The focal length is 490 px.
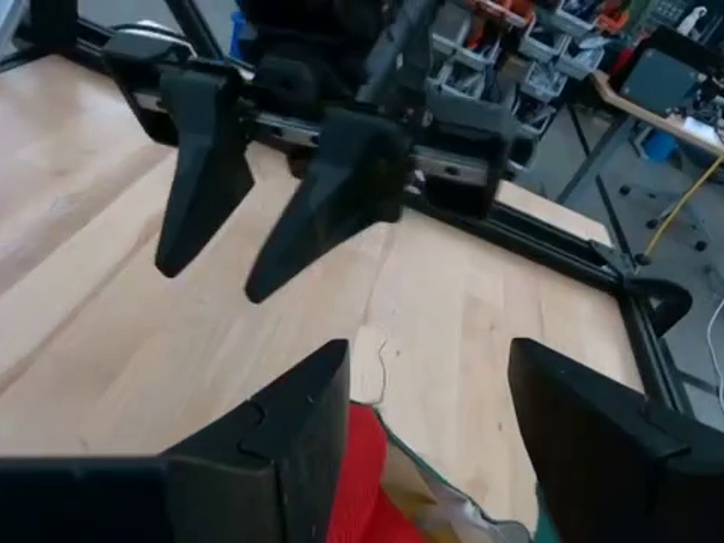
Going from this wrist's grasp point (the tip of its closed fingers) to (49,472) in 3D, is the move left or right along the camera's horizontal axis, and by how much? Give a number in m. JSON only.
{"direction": "left", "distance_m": 0.037}

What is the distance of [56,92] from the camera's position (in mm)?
507

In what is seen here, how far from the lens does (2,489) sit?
3.6 centimetres

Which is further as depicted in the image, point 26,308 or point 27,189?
point 27,189

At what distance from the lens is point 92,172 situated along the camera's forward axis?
44.0cm

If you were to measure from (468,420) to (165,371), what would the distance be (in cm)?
22.8

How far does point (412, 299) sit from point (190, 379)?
0.710 ft

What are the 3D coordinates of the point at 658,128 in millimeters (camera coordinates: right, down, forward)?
(1171, -563, 1866)

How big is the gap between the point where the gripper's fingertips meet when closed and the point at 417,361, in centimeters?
30.7

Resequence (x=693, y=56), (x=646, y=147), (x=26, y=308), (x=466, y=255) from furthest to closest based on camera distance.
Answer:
(x=646, y=147) > (x=693, y=56) > (x=466, y=255) > (x=26, y=308)

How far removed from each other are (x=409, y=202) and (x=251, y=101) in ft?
1.234

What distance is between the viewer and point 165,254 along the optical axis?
0.181 metres

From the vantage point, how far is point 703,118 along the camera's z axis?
2.043 m

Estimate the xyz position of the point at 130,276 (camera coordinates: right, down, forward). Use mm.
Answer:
(-175, 4, 374)

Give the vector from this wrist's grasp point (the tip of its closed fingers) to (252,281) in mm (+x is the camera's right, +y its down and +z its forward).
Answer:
(-54, -16, 65)

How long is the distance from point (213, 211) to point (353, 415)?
10.5 cm

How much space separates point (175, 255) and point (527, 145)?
216.6 centimetres

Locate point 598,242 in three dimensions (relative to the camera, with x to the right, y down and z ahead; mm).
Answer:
(335, -42, 676)

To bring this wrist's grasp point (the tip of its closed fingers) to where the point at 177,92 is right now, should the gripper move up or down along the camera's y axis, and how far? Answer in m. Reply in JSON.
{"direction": "up", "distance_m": 0.091}

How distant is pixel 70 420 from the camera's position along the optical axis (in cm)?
28.5

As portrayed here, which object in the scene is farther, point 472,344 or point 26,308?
point 472,344

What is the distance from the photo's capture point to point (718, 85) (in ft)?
7.243

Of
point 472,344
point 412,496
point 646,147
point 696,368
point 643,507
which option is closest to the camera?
point 643,507

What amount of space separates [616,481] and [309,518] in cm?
4.4

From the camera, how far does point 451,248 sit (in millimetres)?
550

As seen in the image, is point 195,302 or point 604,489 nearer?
point 604,489

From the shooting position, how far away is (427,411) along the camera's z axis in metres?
0.375
